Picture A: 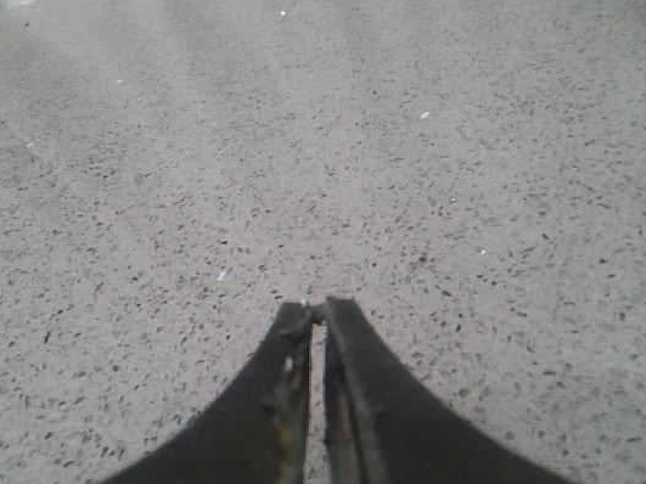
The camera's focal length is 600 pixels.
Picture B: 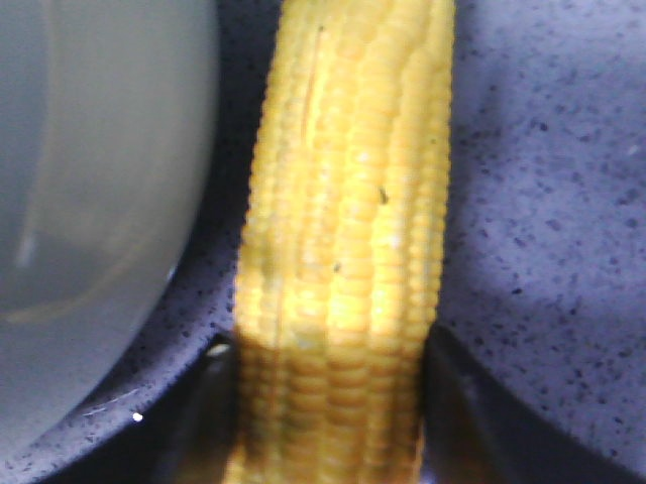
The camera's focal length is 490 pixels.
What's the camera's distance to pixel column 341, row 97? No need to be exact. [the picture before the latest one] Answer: Seen from the camera, pixel column 341, row 97 lies at a depth of 30 cm.
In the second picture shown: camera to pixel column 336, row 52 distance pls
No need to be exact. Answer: The depth of pixel column 336, row 52 is 10 cm.
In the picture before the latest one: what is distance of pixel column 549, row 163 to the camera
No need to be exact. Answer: From where the picture was taken, pixel column 549, row 163 is about 22 cm away.
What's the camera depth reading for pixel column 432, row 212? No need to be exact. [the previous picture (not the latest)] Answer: The range from the camera to pixel column 432, row 212 is 22 cm.
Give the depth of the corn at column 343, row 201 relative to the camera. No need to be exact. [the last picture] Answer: The photo places the corn at column 343, row 201 at a depth of 10 cm.
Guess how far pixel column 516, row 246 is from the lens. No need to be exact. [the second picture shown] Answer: In camera coordinates, pixel column 516, row 246 has a depth of 14 cm.
